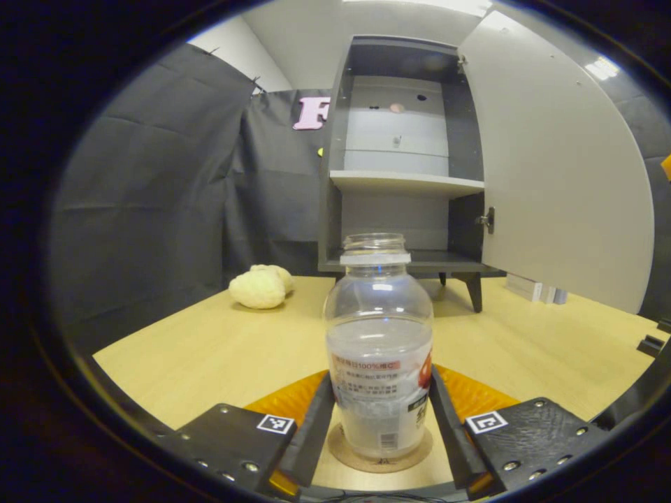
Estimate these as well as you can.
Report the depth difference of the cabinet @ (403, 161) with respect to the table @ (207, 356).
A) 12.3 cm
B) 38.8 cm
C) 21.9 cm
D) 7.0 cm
B
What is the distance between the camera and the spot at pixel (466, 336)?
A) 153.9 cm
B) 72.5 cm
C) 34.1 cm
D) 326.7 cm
C
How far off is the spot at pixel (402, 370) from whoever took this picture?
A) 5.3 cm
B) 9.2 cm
B
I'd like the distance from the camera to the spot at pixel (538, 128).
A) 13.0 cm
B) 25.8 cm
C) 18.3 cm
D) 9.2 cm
C
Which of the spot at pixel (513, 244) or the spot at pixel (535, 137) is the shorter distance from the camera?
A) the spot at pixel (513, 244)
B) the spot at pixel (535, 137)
B
